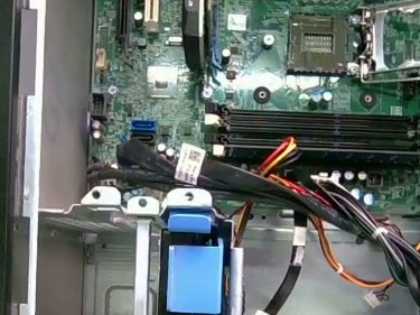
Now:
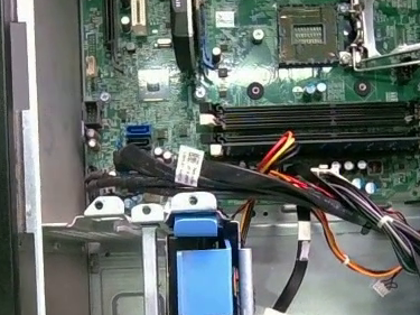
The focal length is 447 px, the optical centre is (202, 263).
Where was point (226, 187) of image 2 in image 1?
[225, 188]
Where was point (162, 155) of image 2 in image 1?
[165, 151]
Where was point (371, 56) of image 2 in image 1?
[378, 69]
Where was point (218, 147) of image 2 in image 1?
[221, 147]
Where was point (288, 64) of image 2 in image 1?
[296, 71]
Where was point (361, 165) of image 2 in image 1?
[361, 176]
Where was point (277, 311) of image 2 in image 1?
[267, 314]
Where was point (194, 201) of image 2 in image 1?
[190, 197]
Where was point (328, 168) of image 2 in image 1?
[328, 177]
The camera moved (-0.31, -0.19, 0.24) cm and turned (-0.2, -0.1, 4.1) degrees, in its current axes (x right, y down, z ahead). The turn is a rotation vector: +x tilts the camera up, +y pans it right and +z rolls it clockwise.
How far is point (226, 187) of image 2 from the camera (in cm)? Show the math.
Match in image 1: (225, 188)
Lens distortion: small
Without the rotation = (225, 188) rotated by (0.2, 0.1, -4.1) degrees = (220, 185)
Parallax in x = 220 - 226 = -6 px, too small to triangulate
Estimated depth ≈ 24.1 cm
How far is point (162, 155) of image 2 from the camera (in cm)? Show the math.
Match in image 1: (165, 151)
Lens distortion: small
Without the rotation = (165, 151) rotated by (0.2, 0.1, -4.1) degrees = (158, 152)
Parallax in x = 158 - 162 = -4 px, too small to triangulate
Estimated depth ≈ 30.5 cm
